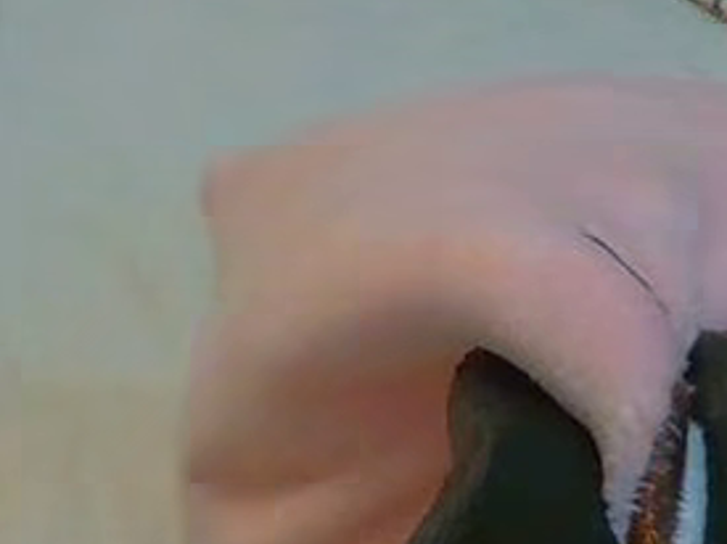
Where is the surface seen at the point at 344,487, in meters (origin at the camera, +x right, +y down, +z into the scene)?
(-0.002, 0.024, 0.122)

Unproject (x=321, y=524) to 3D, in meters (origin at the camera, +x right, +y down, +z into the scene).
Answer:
(-0.005, 0.030, 0.129)

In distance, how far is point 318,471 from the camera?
0.124 m

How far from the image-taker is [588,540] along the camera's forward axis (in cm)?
6.4

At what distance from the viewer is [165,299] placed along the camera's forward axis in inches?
20.46

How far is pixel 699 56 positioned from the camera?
78.8cm

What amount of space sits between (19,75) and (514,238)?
690mm

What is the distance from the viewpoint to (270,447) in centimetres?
12.8

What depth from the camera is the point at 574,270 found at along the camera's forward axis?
0.262ft

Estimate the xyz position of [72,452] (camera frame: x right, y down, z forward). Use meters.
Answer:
(-0.108, 0.069, 0.430)

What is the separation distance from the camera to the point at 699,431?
2.80 inches

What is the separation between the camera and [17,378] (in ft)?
1.538

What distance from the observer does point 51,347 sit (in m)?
0.487
